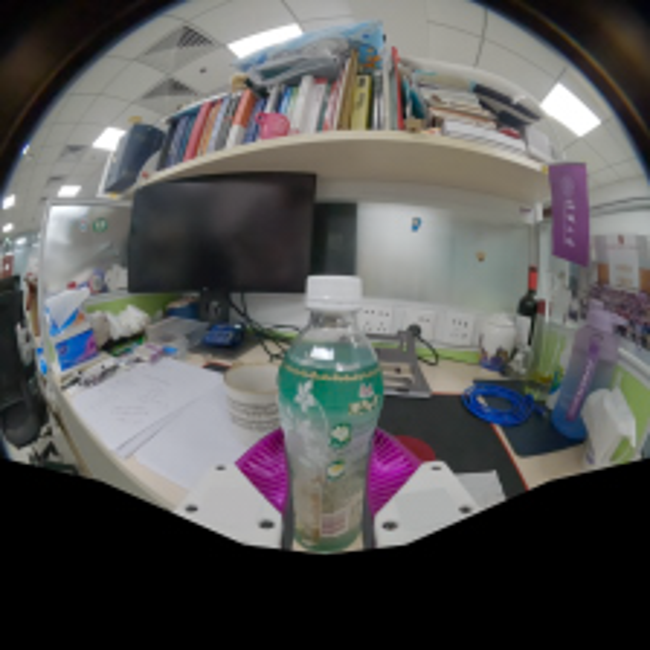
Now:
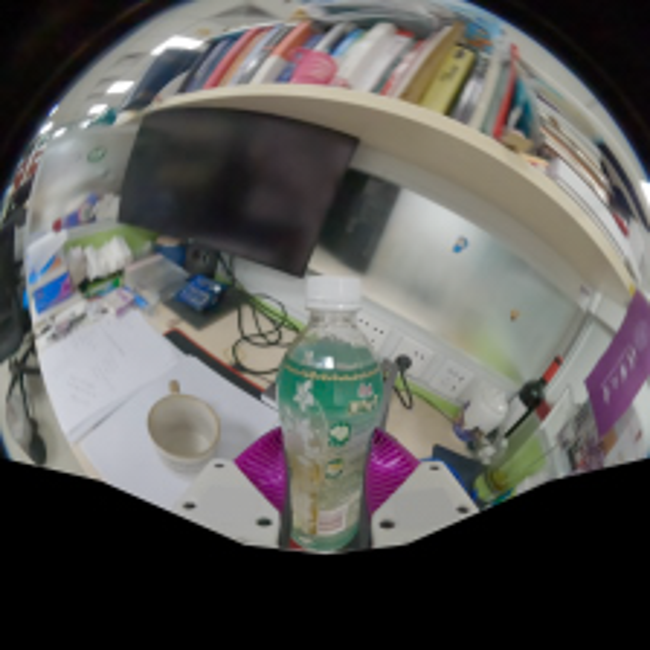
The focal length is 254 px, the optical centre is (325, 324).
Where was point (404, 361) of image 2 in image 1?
[415, 328]
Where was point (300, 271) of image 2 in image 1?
[300, 288]
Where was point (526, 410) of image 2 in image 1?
[531, 318]
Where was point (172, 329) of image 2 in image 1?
[209, 363]
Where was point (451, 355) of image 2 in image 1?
[448, 310]
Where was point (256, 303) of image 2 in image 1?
[274, 334]
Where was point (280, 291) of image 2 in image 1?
[291, 317]
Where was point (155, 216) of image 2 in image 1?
[166, 278]
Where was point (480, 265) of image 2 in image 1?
[437, 232]
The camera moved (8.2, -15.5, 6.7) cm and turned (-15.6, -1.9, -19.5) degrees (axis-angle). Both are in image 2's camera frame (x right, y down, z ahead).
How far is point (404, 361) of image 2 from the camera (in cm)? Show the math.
Same point in image 1: (415, 328)
Lens distortion: small
Without the rotation = (415, 328) rotated by (15.6, 1.9, 19.5) degrees = (431, 291)
Parallax in y = 291 - 361 = -70 px
Pixels from centre = 291 - 324 = -33 px
Depth = (focal length * move down - pixels from centre * move ahead) / parallax = (254 * (-15.5) - (-33) * 6.7) / (-70) = (-3937 - (-221.1)) / (-70) = -3715.9 / (-70) = 53.1 cm
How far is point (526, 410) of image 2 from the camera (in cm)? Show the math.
Same point in image 1: (531, 318)
Lens distortion: too large to triangulate
Depth by eye ~ 40.5 cm
